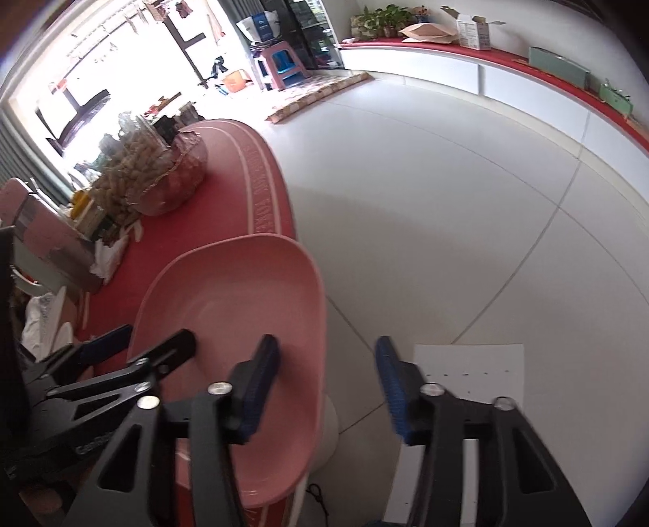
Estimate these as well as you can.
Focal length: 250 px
70 centimetres — is the surface at (369,423) closer than that to the camera? Write 1 for yes and 0 for no. -> 1
Is the surface at (124,275) nearer the camera than the surface at (397,95), or is it the reverse? -> the surface at (124,275)
Tell me the distance from the viewpoint to the surface at (349,480). -> 34.9 centimetres
camera to the surface at (440,115) distance pls -> 88.8 centimetres
Estimate the camera's range to the surface at (374,234). -> 67.3 centimetres
How far off is the surface at (519,288) from whoever took this picture? -> 46.7 centimetres
Q: distance between the surface at (349,480) and the surface at (369,423)? -> 12.7 centimetres
